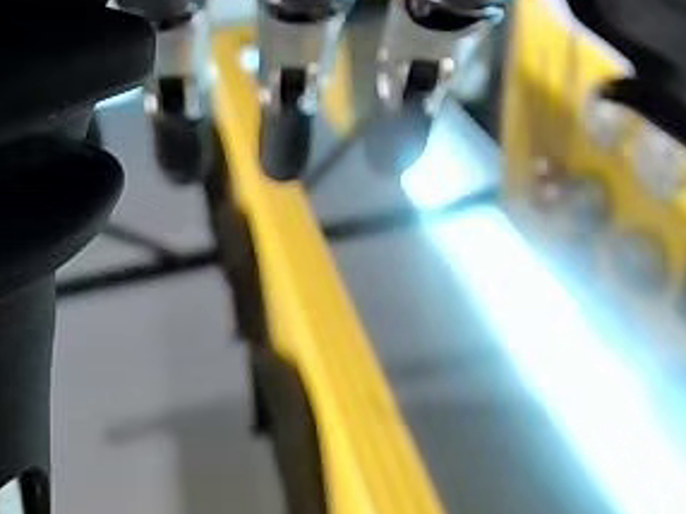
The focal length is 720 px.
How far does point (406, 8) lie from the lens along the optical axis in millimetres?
164

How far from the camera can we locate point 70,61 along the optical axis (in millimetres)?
57

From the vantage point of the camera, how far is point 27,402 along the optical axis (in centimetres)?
6.8

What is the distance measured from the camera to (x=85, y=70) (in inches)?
2.34

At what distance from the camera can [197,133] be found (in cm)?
18.5
